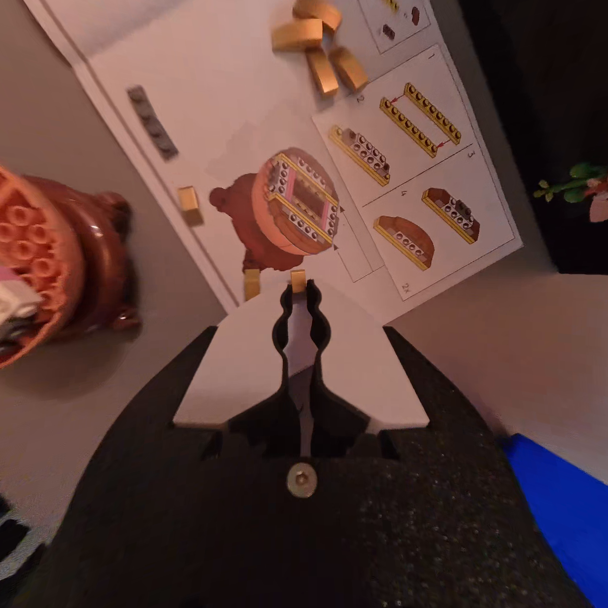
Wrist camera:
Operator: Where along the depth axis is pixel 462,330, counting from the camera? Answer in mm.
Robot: 162 millimeters
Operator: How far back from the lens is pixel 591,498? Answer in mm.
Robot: 119 millimeters
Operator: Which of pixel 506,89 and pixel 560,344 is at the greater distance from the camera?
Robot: pixel 560,344
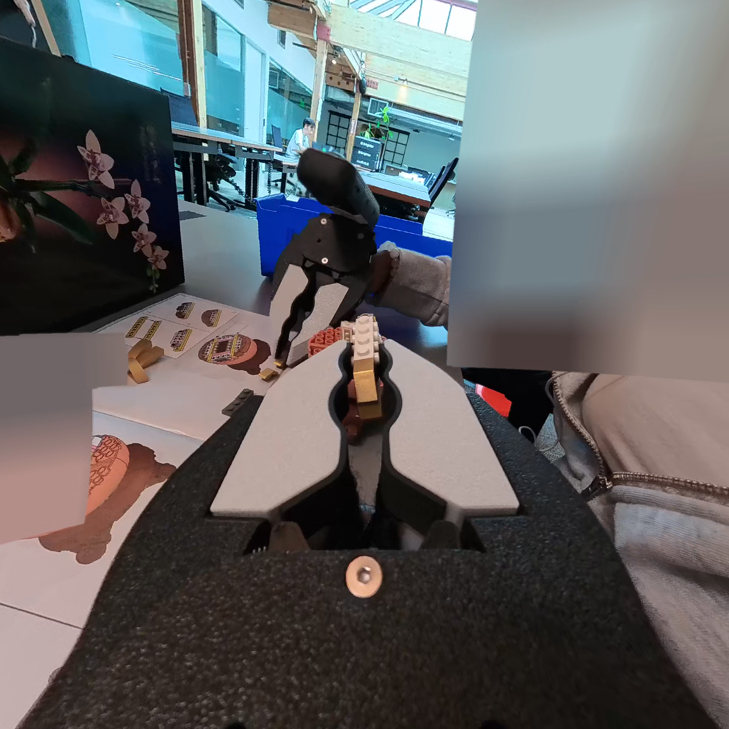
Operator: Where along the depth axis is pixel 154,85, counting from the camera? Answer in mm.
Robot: 3891 millimeters
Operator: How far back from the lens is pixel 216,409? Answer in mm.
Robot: 230 millimeters
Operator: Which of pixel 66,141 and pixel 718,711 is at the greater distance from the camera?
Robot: pixel 66,141
